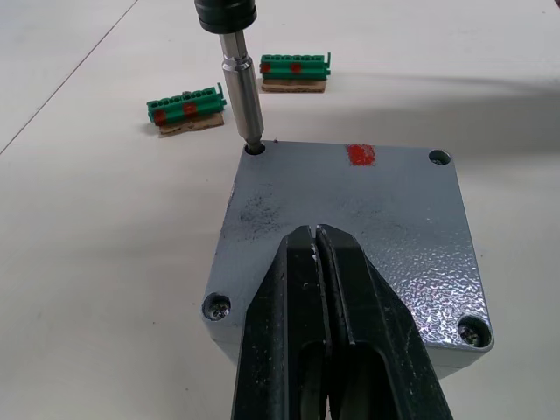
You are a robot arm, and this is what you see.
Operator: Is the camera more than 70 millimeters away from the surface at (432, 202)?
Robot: Yep.
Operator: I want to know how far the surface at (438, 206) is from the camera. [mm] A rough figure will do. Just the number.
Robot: 110
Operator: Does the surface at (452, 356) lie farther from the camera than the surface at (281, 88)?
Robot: Nope.
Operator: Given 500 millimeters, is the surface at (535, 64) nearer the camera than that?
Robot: Yep.
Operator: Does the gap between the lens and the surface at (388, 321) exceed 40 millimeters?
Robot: Yep.
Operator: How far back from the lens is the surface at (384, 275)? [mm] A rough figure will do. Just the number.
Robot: 96
